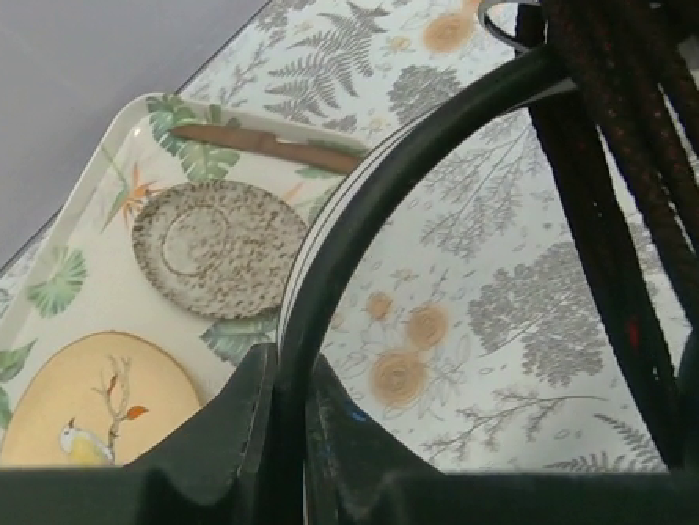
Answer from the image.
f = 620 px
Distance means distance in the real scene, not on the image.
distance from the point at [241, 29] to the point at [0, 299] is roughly 37 centimetres
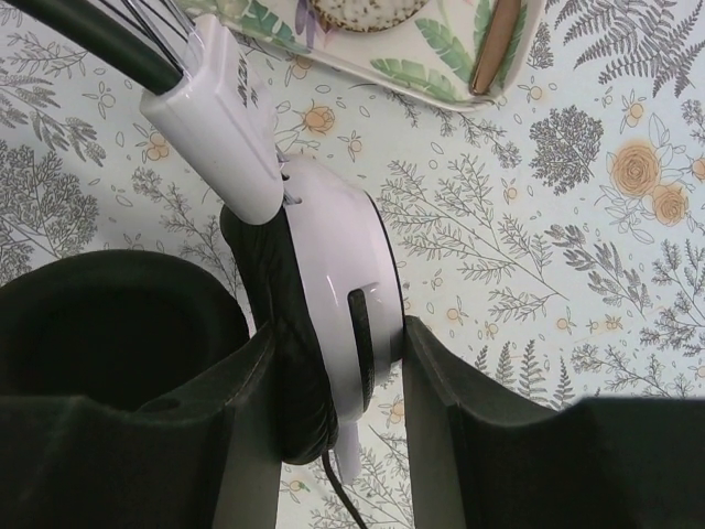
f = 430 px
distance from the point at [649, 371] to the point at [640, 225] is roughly 12 centimetres
